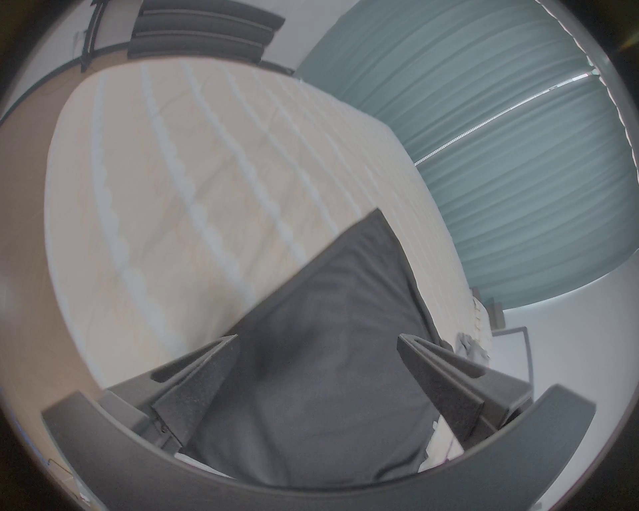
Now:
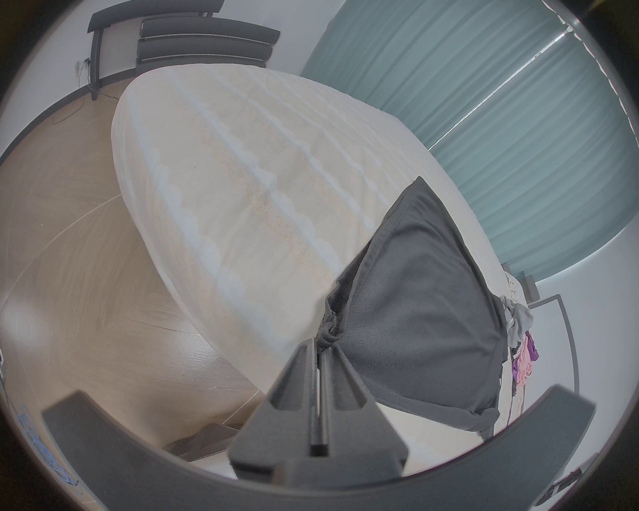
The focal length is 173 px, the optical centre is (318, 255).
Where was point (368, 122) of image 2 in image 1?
[336, 131]
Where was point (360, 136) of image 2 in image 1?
[307, 154]
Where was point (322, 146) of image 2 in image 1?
[225, 181]
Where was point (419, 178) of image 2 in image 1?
[377, 210]
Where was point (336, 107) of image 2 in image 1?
[293, 112]
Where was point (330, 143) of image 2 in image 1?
[243, 173]
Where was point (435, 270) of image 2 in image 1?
[350, 343]
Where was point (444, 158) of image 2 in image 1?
[432, 174]
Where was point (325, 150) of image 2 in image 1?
[227, 187]
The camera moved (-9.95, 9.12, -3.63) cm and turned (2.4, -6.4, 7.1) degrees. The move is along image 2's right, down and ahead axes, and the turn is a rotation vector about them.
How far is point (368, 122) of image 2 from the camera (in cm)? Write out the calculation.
Same point in image 1: (336, 131)
Lens distortion: too large to triangulate
Depth by eye: about 43.5 cm
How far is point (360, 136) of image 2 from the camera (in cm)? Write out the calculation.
Same point in image 1: (307, 154)
Lens distortion: too large to triangulate
Depth by eye: about 32.0 cm
